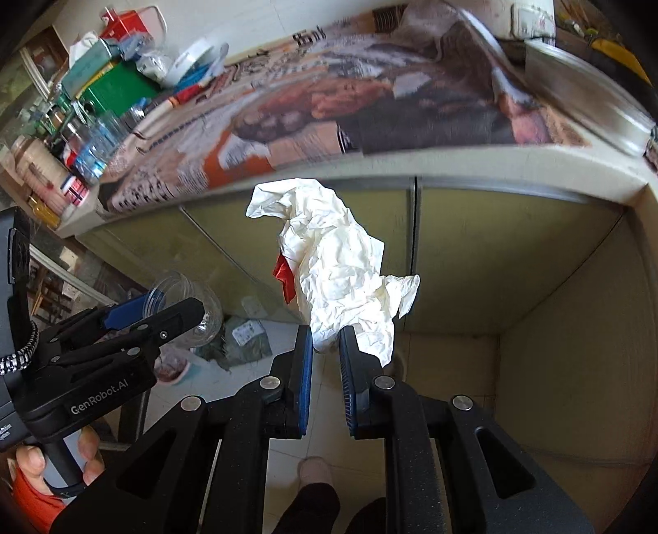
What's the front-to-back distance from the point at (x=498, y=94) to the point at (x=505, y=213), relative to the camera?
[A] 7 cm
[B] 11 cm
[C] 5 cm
A
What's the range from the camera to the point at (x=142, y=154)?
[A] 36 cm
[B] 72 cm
A
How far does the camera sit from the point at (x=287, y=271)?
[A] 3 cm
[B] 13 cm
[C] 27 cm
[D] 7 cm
B
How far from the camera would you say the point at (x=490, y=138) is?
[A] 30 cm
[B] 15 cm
B
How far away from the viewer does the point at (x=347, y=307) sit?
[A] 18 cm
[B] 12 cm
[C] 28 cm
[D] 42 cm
B
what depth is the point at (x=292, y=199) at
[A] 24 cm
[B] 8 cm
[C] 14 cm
C
